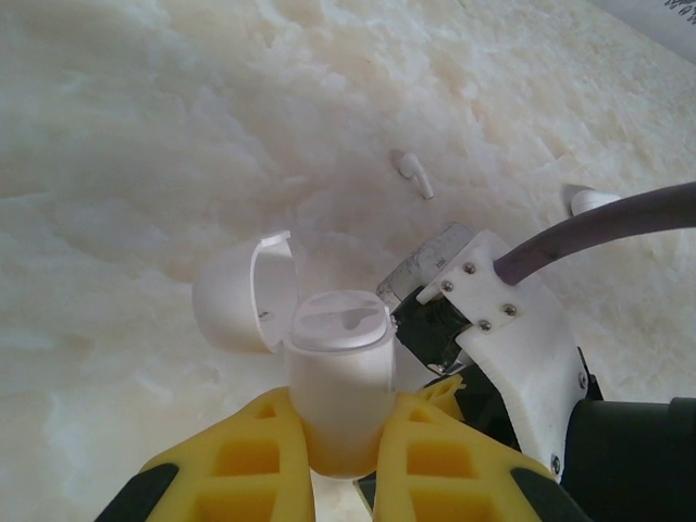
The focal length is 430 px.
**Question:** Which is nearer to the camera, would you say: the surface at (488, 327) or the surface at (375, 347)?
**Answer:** The surface at (375, 347).

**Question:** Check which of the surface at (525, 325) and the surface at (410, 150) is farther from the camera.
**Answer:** The surface at (410, 150).

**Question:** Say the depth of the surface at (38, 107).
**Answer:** Approximately 194 millimeters.

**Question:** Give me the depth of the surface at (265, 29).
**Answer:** Approximately 271 millimeters.

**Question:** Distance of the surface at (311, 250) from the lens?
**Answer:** Approximately 239 millimeters.

